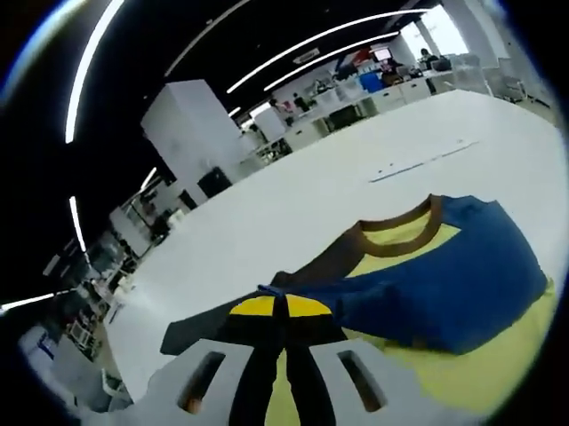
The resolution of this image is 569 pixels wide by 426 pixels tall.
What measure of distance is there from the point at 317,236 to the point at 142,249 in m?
7.23

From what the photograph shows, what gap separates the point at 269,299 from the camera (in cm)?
10.0

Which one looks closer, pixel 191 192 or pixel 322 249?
pixel 322 249

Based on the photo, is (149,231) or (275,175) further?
(149,231)

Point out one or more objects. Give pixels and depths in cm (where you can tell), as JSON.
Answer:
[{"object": "blue fabric", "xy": [444, 285]}, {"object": "white pillar", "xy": [190, 132], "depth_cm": 241.8}, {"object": "brown collar", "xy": [391, 235], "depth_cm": 21.7}, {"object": "thin white strip", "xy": [427, 160], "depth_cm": 28.8}]

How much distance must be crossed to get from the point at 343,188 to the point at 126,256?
19.869 feet

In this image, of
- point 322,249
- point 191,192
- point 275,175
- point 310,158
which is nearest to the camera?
point 322,249

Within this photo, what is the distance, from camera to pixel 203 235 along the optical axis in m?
0.70

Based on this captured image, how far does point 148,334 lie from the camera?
1.107 feet

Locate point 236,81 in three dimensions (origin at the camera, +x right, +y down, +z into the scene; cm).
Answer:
(-117.7, -353.9, 402.3)

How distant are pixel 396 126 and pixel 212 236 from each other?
744mm

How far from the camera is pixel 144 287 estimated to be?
660mm

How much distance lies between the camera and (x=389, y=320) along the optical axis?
0.12m

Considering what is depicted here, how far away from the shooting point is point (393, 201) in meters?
0.27

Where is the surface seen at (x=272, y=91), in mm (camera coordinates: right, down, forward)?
(-316, -4482, 5884)

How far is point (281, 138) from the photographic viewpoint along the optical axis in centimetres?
222.4

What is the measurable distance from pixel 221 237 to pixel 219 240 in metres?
0.02

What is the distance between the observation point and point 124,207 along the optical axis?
5.12 m
